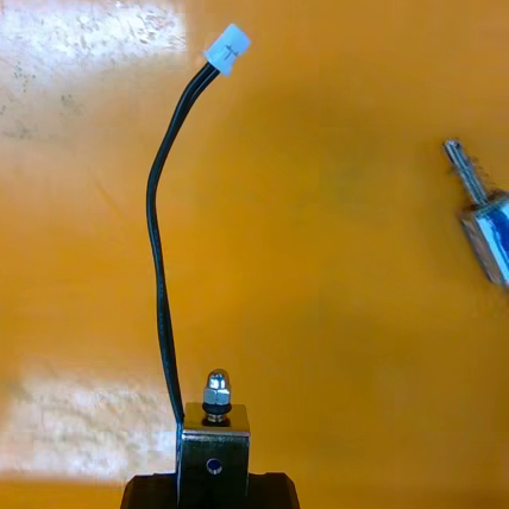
> How much length does the white plug have, in centimetres? Tell me briefly.
About 1.3 cm.
